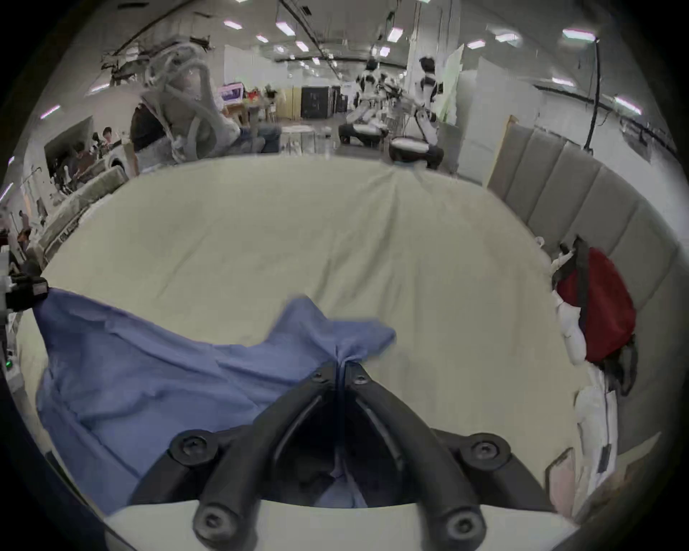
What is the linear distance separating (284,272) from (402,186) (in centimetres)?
45.1

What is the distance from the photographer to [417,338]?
232mm

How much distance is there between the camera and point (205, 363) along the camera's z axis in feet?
0.507

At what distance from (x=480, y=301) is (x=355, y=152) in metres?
3.007

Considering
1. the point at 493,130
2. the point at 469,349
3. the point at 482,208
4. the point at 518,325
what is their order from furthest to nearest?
the point at 493,130 > the point at 482,208 > the point at 518,325 > the point at 469,349

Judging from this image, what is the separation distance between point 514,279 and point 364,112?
3507mm

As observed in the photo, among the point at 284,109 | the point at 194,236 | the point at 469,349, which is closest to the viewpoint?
the point at 469,349

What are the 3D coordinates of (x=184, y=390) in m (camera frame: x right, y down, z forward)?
(-0.150, 0.107, 0.133)

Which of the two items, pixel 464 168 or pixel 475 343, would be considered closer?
pixel 475 343

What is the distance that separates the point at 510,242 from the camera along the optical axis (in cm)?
41.1

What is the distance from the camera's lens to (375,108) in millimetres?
2568

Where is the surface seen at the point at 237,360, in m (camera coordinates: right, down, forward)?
(-0.099, 0.078, 0.162)

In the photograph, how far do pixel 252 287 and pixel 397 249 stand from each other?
0.241 m

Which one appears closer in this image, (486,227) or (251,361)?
(251,361)

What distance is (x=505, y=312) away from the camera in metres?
0.264

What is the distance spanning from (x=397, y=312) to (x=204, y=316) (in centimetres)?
25.3

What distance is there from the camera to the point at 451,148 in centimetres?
233.3

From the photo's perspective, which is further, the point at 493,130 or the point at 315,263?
the point at 493,130

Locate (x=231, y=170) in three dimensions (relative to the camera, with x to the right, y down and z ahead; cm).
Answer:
(-40.1, -37.2, 59.0)

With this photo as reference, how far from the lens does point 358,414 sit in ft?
0.229

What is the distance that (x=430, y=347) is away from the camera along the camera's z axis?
0.224 m

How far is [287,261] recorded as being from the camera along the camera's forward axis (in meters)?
0.303

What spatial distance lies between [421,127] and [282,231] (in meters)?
2.675
